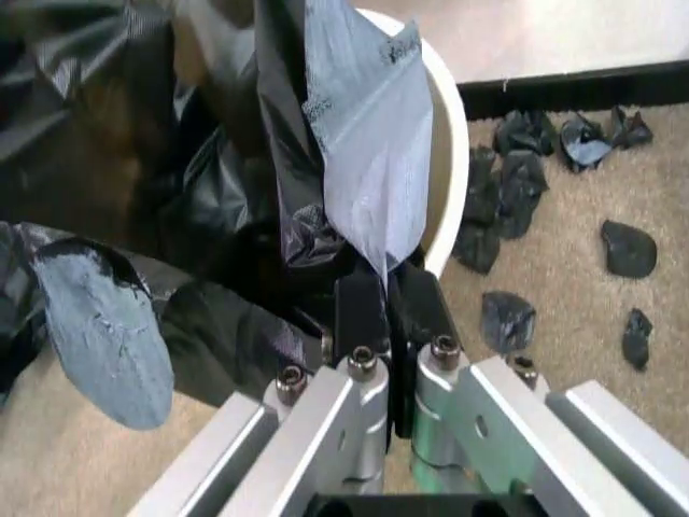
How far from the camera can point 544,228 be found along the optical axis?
1.539ft

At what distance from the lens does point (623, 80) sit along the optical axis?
0.48 meters

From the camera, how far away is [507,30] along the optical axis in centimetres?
45.8

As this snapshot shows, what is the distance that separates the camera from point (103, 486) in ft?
1.52

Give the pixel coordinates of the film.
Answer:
(366, 151)

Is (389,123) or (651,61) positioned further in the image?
(651,61)

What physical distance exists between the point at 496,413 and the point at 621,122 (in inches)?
22.57

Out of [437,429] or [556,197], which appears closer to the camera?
[437,429]

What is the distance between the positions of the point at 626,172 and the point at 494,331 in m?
0.26

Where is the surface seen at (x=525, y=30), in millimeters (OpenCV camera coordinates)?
(243, -225, 454)

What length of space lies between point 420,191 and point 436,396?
0.202 ft

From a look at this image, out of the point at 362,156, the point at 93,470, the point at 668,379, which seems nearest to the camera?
the point at 362,156

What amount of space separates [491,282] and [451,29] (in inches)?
10.22

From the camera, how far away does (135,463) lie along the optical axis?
1.535 ft

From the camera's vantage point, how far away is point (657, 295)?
40.4 cm

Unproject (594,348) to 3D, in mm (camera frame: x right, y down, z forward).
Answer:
(292, 76, 397)

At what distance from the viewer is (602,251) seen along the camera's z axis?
17.31 inches

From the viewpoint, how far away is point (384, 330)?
3.99 inches
